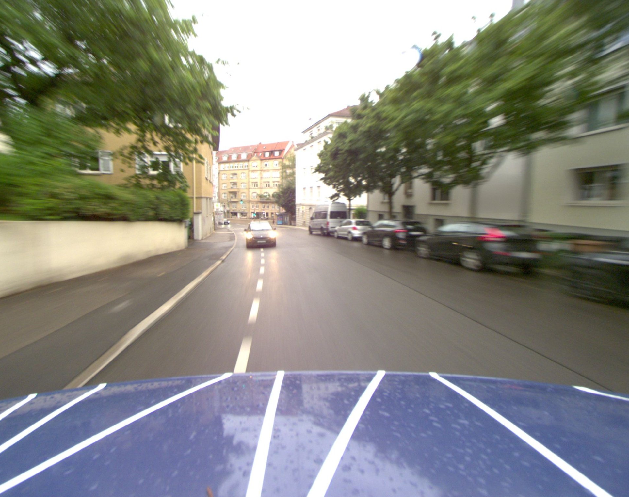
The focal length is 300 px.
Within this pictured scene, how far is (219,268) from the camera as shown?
396 inches

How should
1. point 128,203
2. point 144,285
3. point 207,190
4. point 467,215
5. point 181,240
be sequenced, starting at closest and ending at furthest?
point 144,285
point 128,203
point 181,240
point 467,215
point 207,190

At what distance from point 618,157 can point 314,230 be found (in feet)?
62.9

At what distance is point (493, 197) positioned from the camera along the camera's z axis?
18.1m

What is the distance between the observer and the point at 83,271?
6882 mm

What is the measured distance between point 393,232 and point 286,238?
416 inches

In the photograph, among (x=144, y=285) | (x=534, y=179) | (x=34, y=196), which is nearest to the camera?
(x=34, y=196)

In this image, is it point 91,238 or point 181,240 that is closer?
point 91,238

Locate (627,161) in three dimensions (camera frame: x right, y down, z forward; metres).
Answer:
(10.78, -3.09, 11.48)

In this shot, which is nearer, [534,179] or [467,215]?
[534,179]

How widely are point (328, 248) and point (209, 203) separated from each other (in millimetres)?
14010

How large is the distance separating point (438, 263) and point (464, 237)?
1.96 meters

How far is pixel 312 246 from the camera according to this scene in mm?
16868

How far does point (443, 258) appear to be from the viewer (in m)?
10.2

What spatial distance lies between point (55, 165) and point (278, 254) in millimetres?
8809

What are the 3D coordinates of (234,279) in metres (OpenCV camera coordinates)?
(-2.34, 0.86, 8.43)

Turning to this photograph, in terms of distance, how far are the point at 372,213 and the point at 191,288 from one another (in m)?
26.0

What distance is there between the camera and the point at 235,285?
300 inches

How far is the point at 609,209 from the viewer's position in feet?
39.9

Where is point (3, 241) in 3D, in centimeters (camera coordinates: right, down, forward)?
(-553, -10, 469)

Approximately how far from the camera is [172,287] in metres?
6.88

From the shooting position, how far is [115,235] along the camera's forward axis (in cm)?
815

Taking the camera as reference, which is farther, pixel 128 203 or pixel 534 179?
pixel 534 179
